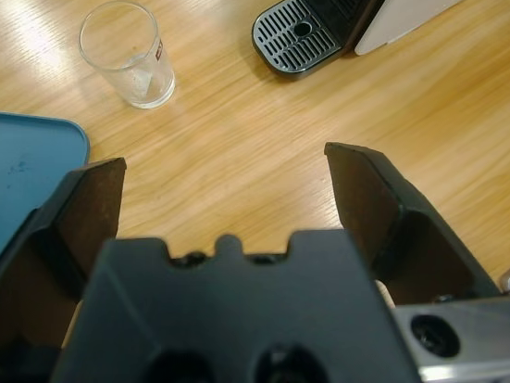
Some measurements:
Prompt: Do you know how wide the drip tray at column 292, row 40 is in m?
Response: 0.07 m

Prompt: What distance separates the drip tray at column 292, row 40 from the camera in m?
Response: 0.30 m

